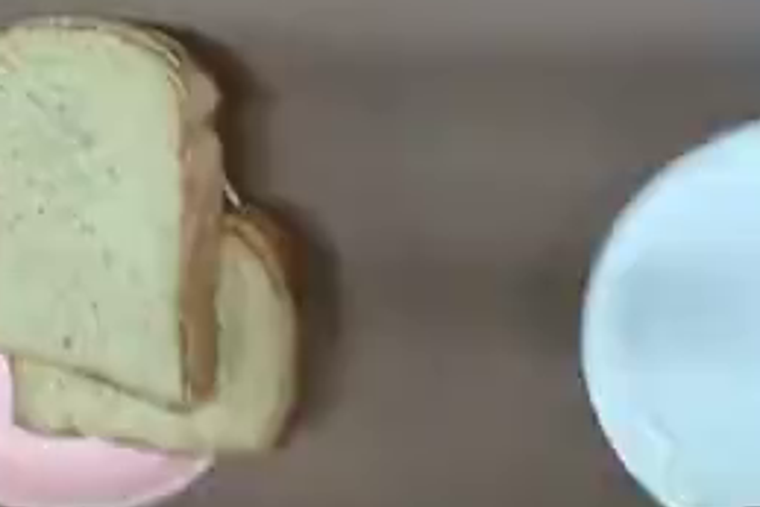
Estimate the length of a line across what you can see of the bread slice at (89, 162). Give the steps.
Actual span: about 13.9 cm
Edge pixels: (82, 373), (95, 21)
Apparent span = sqrt((95 - 82)^2 + (373 - 21)^2) = 352 px
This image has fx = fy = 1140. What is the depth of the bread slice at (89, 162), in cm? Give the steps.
Distance = focal length * actual span / apparent span = 1140 * 13.9 / 352 = 45.0 cm
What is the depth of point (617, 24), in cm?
44.2
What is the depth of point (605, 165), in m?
0.45
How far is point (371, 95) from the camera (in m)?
0.46
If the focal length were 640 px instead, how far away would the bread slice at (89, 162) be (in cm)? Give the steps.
Distance = focal length * actual span / apparent span = 640 * 13.9 / 352 = 25.3 cm
